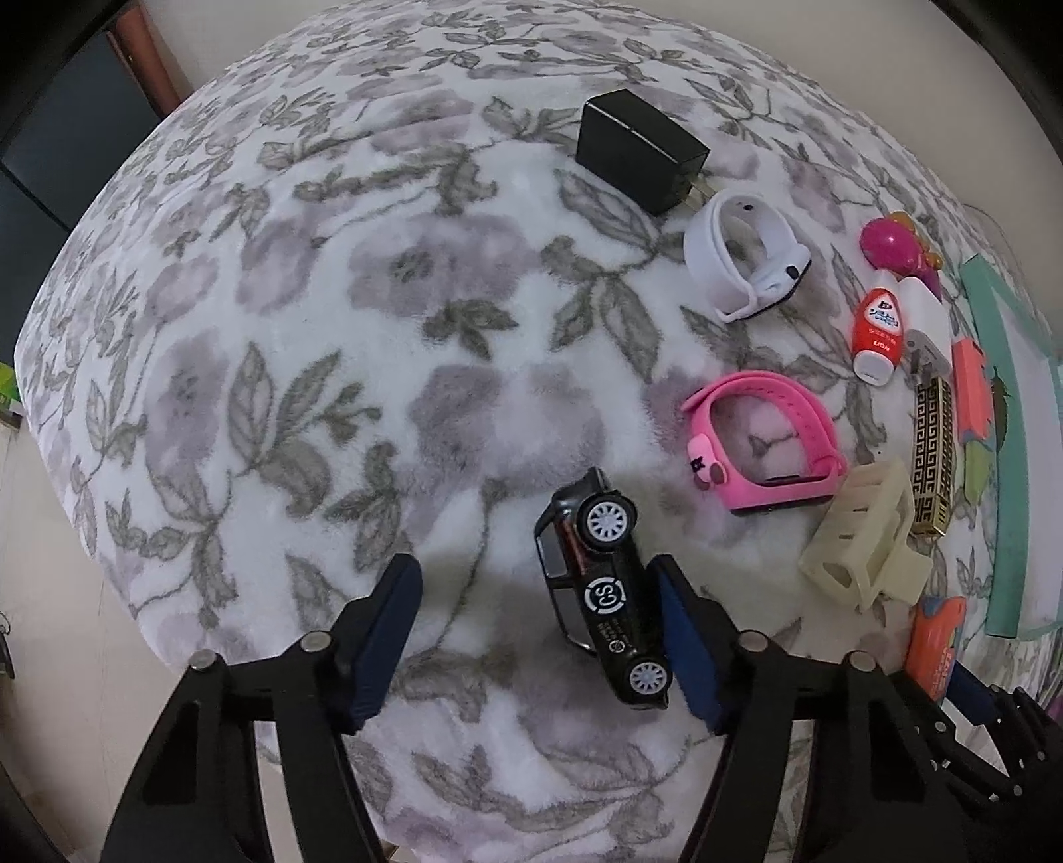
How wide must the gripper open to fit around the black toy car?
roughly 2.7 cm
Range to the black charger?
roughly 12.7 cm
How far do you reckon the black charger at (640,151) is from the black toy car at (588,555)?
roughly 15.4 cm
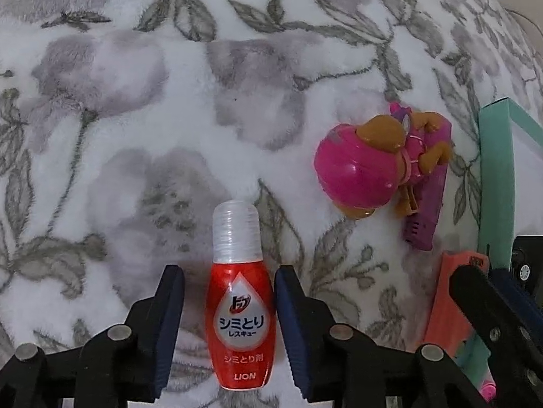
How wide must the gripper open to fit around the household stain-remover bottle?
roughly 2.5 cm
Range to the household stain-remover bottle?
roughly 10.7 cm
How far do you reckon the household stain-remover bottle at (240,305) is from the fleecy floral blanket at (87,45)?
roughly 13.4 cm
